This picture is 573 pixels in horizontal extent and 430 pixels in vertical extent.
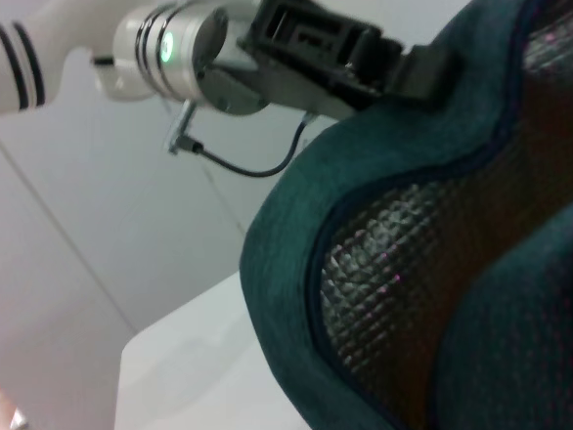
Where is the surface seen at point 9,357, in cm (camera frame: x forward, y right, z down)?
(151.5, -70.2, 36.1)

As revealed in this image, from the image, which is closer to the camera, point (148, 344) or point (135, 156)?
point (148, 344)

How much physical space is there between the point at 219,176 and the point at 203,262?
232 mm

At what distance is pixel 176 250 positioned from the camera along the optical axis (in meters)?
1.523

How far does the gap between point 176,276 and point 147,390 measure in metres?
0.993

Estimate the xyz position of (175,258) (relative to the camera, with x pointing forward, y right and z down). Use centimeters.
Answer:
(152.8, -28.6, 11.2)

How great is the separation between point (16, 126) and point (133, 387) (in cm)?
104.7

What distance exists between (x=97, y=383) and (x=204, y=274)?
1.349 feet

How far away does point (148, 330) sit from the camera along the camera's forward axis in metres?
0.684

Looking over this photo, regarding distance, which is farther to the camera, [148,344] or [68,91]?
[68,91]

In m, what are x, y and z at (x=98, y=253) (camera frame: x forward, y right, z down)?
(1.492, -0.472, 0.097)

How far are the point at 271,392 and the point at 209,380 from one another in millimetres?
85

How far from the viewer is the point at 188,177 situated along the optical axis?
4.860 ft

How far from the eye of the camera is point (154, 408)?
0.525 metres

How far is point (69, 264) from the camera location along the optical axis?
1.486 meters

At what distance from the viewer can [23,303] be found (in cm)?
148.9

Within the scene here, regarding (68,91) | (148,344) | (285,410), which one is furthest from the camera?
(68,91)

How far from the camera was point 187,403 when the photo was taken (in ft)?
1.646

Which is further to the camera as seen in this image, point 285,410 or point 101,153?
point 101,153

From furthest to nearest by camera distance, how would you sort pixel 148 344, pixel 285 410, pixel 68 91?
pixel 68 91 → pixel 148 344 → pixel 285 410

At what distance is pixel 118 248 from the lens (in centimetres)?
149.7

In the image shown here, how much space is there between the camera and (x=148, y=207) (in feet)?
4.873

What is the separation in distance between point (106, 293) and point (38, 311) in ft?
0.550
